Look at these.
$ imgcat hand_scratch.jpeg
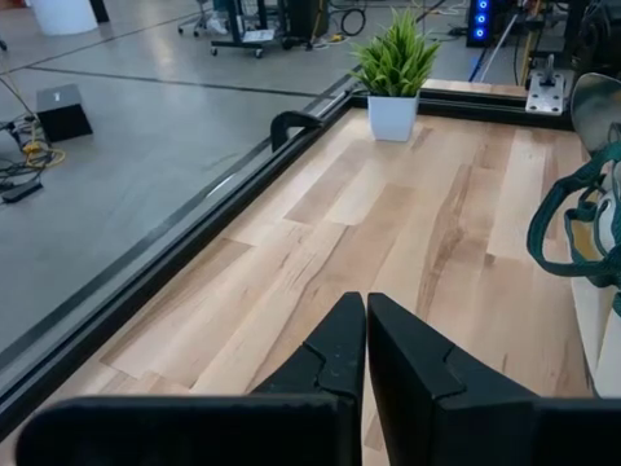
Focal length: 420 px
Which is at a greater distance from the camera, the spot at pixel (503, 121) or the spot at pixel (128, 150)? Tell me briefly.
It's the spot at pixel (128, 150).

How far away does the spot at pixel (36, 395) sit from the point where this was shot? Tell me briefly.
Around 31.6 centimeters.

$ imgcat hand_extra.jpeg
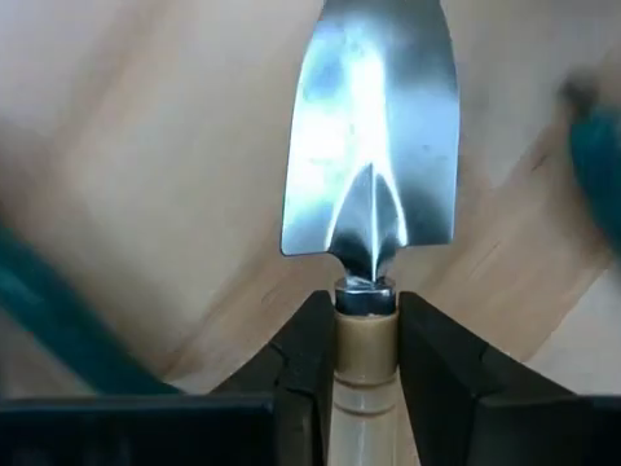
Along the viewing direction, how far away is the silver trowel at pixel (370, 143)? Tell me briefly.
Close to 9.4 centimeters.

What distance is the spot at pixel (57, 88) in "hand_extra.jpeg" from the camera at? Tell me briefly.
The spot at pixel (57, 88) in "hand_extra.jpeg" sits about 9.9 centimeters away.

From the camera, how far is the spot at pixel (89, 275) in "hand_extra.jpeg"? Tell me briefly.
10.7 centimeters or so.

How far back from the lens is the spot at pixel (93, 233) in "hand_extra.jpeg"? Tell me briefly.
Roughly 10.5 centimeters from the viewpoint.

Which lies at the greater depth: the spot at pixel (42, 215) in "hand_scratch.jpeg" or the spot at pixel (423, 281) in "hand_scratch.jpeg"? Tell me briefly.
The spot at pixel (42, 215) in "hand_scratch.jpeg" is the more distant one.

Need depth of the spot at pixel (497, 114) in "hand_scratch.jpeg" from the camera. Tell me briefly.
The camera is 63.8 centimeters from the spot at pixel (497, 114) in "hand_scratch.jpeg".

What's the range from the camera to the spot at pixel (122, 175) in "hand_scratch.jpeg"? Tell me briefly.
I'd say 249.2 centimeters.

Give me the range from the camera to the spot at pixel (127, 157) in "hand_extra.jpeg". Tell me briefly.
10.3 centimeters from the camera.

